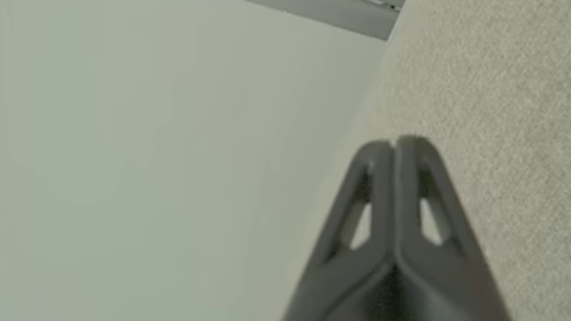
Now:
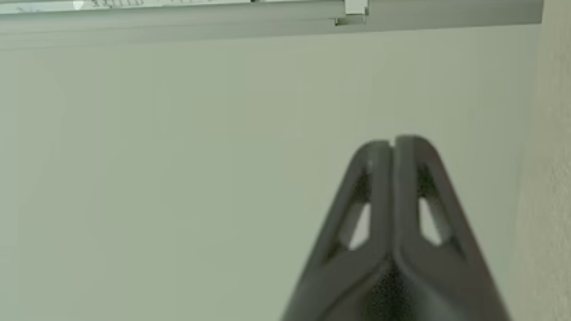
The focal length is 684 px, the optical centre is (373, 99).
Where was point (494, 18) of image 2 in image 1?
[339, 20]
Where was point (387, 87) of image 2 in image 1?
[211, 53]
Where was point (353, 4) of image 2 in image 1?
out of view
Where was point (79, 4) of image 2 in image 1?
out of view
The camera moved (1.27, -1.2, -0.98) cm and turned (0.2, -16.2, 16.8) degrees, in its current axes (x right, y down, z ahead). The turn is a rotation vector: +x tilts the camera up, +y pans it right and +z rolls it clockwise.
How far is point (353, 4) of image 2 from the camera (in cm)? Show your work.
Match in image 1: out of view, so can't triangulate
Depth by eye ≈ 73.7 cm
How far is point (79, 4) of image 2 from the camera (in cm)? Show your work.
Match in image 1: out of view, so can't triangulate
Depth by eye ≈ 70.6 cm
